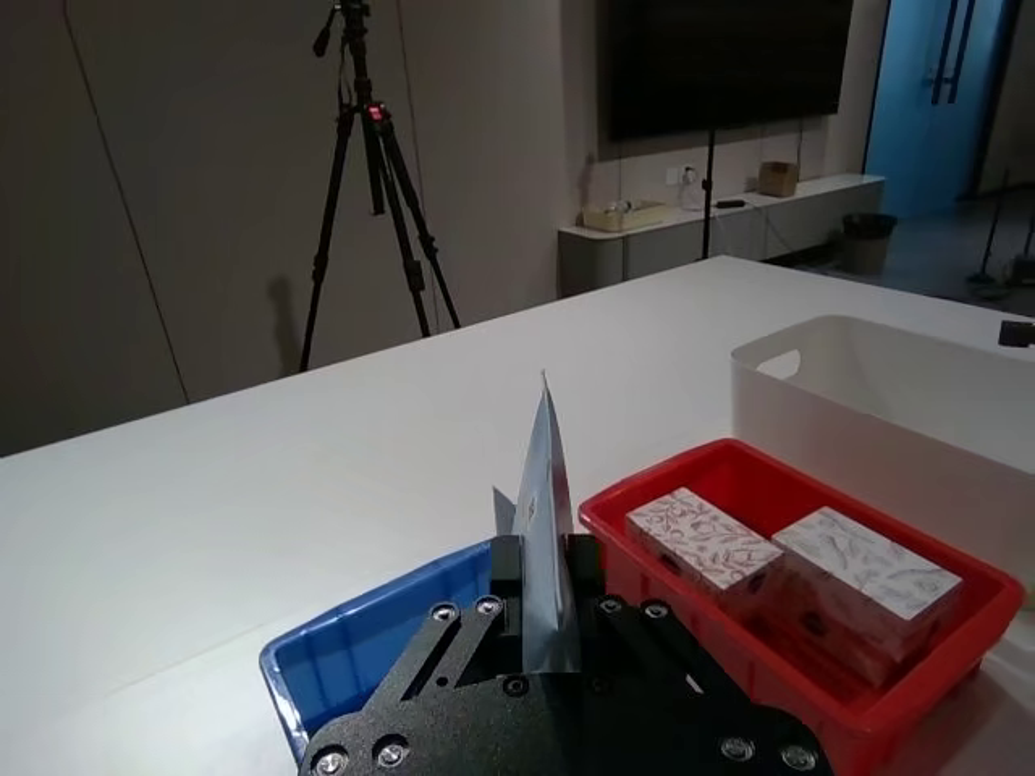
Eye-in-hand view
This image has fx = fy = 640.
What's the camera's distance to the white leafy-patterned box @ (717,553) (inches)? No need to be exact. ~16 in
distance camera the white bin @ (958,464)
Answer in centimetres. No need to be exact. ~44 cm
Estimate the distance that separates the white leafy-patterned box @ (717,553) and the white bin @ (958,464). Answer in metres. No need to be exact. ~0.19 m
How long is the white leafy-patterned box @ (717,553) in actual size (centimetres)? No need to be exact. ~9 cm
